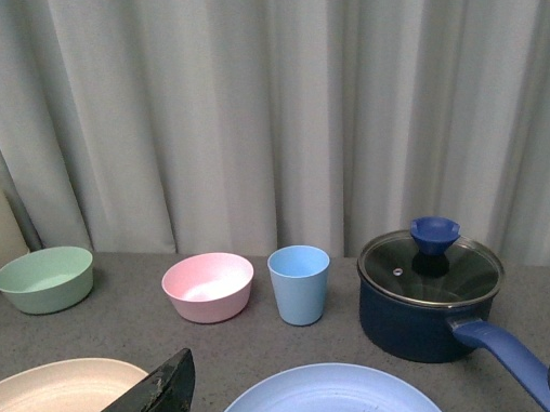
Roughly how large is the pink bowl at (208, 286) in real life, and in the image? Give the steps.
True size ≈ 11.4 cm
Edge pixels: (162, 288), (249, 288)
Apparent size = 249 - 162 = 87 px
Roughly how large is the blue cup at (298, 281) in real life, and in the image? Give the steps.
True size ≈ 10.5 cm
Edge pixels: (298, 246), (298, 324)
Apparent size = 324 - 246 = 78 px
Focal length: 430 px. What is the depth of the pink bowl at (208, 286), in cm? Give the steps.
Distance from the camera = focal length · true size / apparent size = 430 · 11.4 / 87 = 56.3 cm
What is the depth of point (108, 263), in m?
0.705
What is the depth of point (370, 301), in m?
0.508
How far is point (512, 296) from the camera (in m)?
0.634
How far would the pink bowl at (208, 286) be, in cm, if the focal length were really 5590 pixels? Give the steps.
Distance from the camera = focal length · true size / apparent size = 5590 · 11.4 / 87 = 732.5 cm
